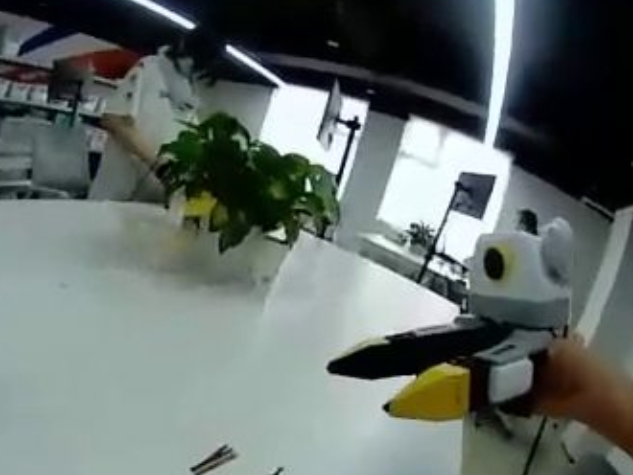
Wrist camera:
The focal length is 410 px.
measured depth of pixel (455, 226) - 4.81 m.
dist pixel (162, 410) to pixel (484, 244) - 0.32 m.
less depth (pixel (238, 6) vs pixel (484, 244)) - Pixel (484, 244).
